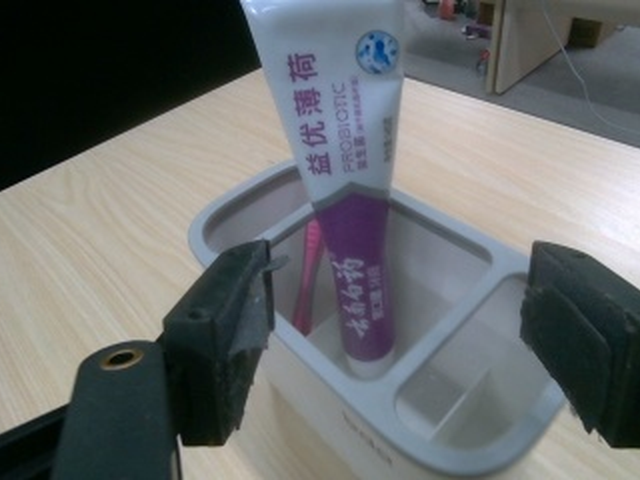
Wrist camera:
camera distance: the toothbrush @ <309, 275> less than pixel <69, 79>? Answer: Yes.
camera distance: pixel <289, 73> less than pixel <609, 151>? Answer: Yes.
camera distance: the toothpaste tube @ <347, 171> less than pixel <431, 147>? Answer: Yes.
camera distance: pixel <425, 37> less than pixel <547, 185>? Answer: No.
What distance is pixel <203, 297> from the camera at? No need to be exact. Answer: 8 centimeters.
